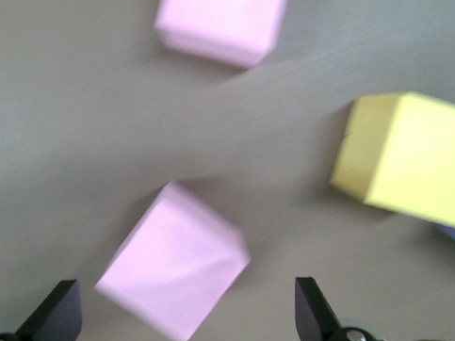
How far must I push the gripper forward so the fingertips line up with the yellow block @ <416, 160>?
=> 3.7 cm
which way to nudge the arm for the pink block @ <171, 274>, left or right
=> left
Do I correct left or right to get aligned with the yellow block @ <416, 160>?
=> right
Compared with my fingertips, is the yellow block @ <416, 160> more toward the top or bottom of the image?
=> top
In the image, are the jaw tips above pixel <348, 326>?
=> yes
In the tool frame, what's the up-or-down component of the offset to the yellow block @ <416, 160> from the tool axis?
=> up 5.1 cm
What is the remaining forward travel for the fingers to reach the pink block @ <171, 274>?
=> 3.8 cm
